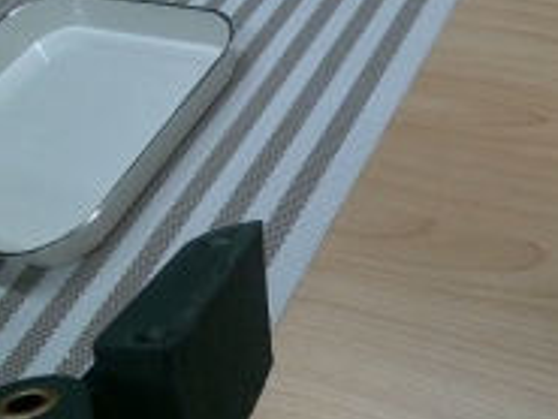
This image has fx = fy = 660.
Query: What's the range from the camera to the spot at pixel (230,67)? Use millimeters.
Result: 318
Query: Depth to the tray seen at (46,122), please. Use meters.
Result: 0.350
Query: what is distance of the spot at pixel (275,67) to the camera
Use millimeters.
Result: 321
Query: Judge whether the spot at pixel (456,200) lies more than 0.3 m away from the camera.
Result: no
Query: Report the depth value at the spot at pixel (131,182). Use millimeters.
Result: 282
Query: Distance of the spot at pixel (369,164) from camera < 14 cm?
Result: no
